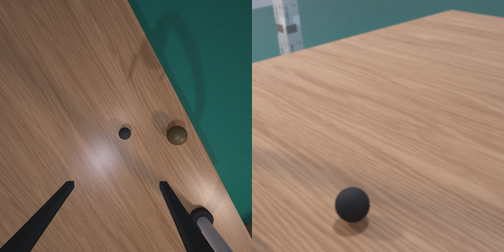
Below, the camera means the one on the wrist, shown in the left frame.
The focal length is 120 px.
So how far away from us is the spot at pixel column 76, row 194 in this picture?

18.6 in

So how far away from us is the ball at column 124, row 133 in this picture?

15.9 in

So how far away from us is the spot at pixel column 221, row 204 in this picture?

19.4 in

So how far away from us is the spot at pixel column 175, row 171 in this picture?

18.5 in

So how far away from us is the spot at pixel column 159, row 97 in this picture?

17.1 in

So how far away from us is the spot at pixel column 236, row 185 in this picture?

45.4 in

